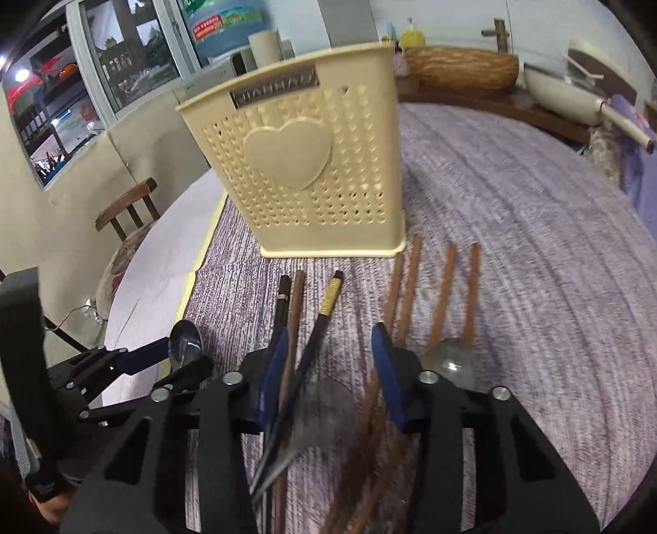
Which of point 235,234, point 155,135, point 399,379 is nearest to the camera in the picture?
point 399,379

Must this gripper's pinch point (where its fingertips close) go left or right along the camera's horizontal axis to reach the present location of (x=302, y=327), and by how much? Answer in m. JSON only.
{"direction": "left", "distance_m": 0.021}

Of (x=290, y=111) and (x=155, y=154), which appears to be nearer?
(x=290, y=111)

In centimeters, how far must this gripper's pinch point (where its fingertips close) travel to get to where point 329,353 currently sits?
3.6

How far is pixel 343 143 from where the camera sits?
13.1 centimetres

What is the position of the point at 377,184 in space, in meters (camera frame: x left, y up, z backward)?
(-0.031, 0.052, -0.154)

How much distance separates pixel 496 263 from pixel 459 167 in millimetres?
153

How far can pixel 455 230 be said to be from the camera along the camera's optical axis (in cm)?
20.1

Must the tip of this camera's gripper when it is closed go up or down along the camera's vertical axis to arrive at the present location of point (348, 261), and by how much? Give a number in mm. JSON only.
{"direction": "up", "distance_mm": 40}

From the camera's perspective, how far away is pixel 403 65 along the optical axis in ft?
2.368

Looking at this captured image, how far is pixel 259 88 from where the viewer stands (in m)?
0.109

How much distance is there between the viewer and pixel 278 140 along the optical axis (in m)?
0.135

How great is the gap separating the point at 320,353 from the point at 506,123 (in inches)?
20.18

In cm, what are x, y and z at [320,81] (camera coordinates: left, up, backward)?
(0.5, 9.3, -10.3)

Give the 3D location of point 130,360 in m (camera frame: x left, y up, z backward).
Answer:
(0.153, -0.074, -0.139)

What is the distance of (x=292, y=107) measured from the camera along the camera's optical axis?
0.117 metres

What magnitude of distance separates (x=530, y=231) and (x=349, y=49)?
0.213 m

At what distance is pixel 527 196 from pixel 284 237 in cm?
26.1

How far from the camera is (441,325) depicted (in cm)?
15.0

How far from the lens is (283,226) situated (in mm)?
200

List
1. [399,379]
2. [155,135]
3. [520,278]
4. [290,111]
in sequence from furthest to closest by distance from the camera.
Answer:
[155,135] > [520,278] > [290,111] > [399,379]

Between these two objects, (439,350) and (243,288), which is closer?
(439,350)

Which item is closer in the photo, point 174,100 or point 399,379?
point 399,379

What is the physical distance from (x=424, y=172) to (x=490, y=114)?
12.69 inches

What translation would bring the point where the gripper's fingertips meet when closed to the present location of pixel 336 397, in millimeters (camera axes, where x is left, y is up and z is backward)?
(-3, -42, -8)

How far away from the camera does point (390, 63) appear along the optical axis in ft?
0.301

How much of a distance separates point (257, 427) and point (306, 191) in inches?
5.60
